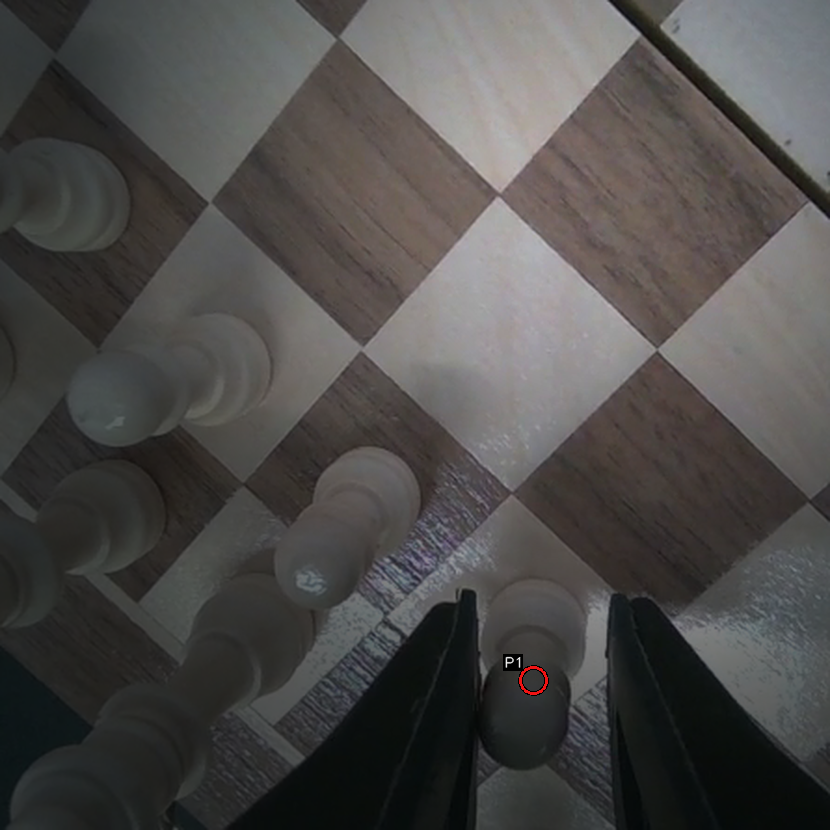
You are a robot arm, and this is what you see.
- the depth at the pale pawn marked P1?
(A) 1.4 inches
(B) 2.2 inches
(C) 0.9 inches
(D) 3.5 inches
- (D)
